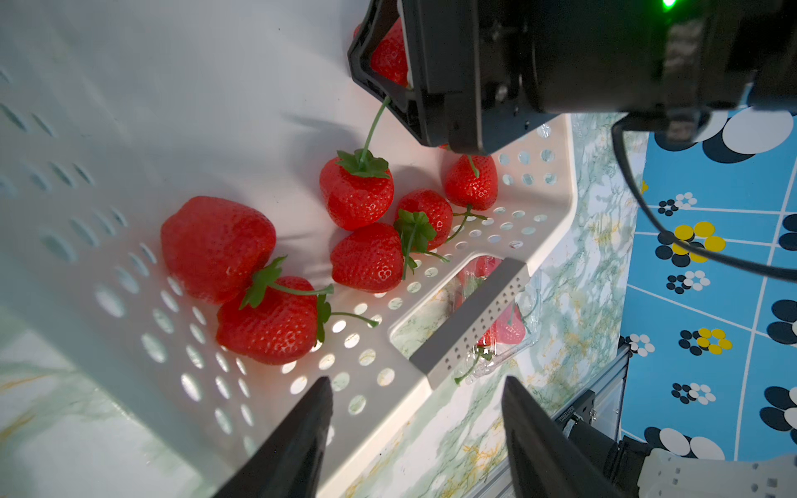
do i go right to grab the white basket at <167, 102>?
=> Nope
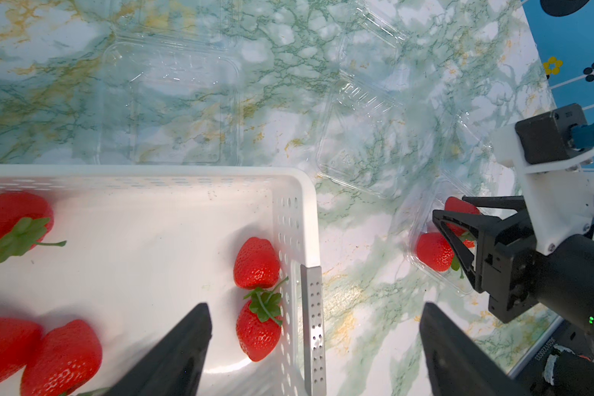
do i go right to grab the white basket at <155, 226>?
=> Nope
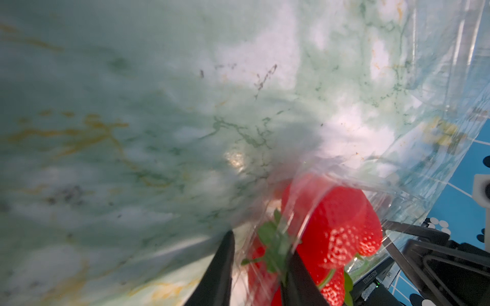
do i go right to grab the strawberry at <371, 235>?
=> Yep
